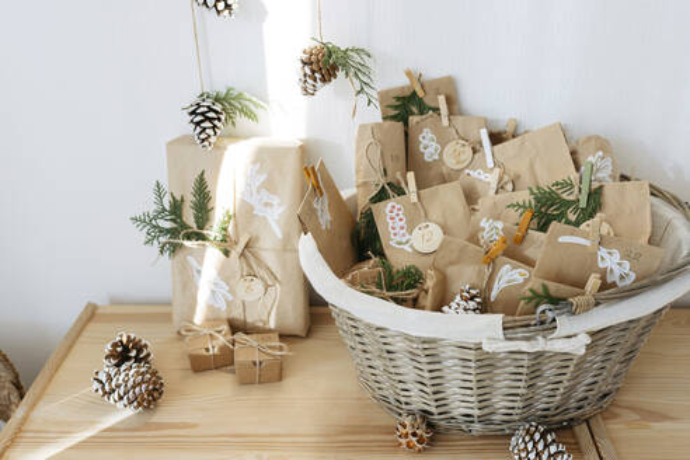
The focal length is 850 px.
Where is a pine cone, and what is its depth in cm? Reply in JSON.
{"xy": [129, 386], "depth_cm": 80.7}
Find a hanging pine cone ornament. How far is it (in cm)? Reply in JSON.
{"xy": [219, 114], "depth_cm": 87.4}
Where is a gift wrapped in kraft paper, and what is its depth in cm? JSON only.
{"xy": [251, 237], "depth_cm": 89.1}
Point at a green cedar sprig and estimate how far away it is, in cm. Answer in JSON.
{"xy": [558, 204], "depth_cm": 83.4}
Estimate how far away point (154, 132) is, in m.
0.938
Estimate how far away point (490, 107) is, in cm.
90.4
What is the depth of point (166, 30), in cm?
89.4
